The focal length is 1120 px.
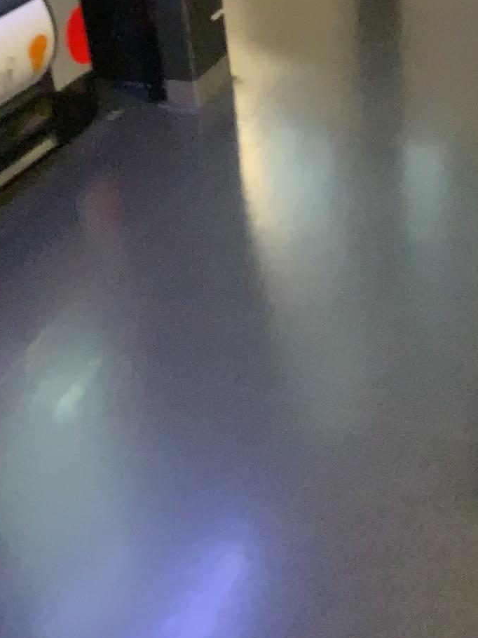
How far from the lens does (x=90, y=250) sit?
108 inches

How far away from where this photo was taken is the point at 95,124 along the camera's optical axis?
3.35m

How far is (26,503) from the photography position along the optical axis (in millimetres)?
2049

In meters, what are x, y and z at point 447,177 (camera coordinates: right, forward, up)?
(0.54, 2.86, 0.37)

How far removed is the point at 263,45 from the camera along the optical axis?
368 cm

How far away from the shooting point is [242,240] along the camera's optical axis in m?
2.71

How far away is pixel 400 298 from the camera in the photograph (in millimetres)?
2446

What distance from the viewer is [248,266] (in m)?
2.61

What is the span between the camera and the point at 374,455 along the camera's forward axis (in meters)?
2.05

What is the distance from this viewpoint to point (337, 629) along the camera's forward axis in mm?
1759

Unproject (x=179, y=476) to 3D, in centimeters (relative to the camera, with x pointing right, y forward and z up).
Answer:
(-10, 206, -28)
